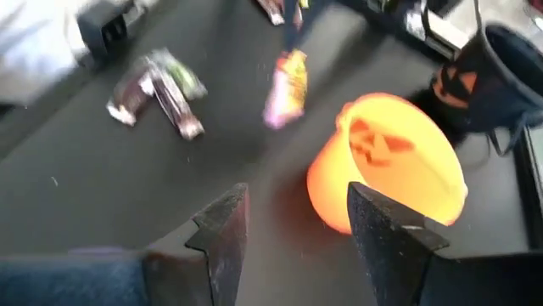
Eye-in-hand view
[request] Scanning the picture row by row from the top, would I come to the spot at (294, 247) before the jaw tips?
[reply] No.
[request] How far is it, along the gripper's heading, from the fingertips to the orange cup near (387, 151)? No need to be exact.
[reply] 25 cm or so.
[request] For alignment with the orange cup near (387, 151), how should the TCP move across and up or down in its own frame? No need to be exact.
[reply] Move 14 cm to the right and 7 cm down.
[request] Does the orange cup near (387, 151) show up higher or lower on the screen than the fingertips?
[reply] In the photo, the orange cup near (387, 151) appears higher than the fingertips.
